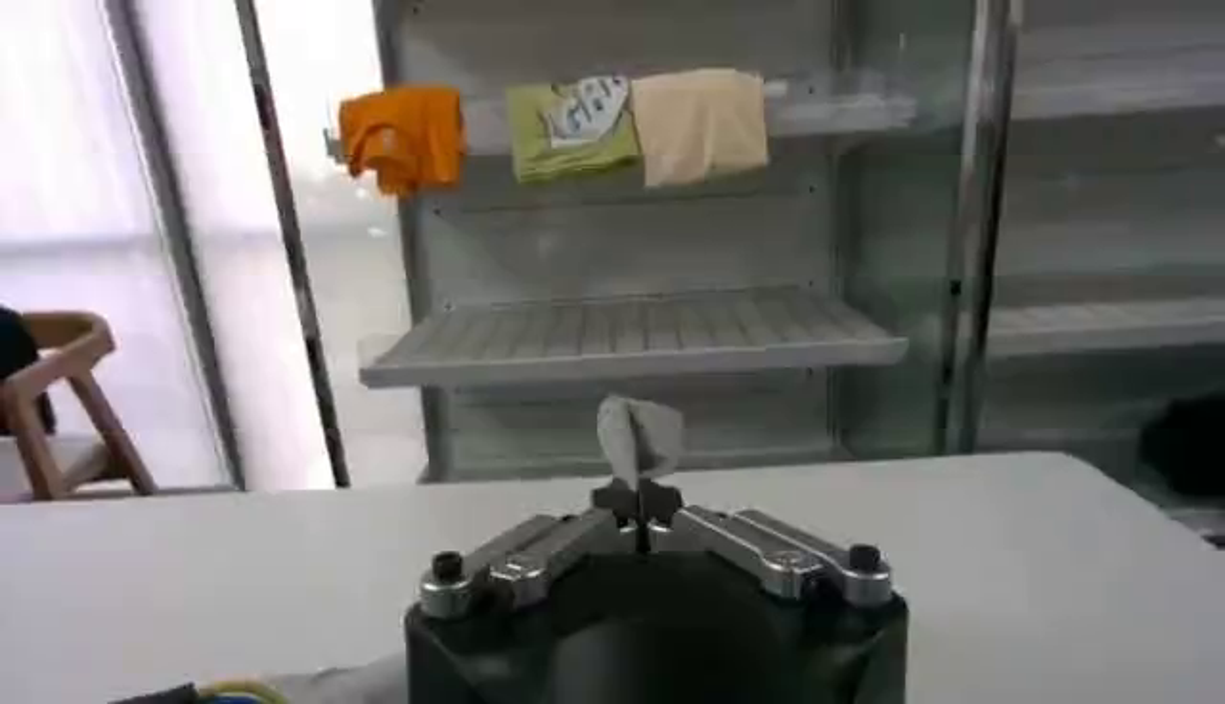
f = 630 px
For a two-finger grasp, how wide is the cloth near (699, 108)?

18.6 cm

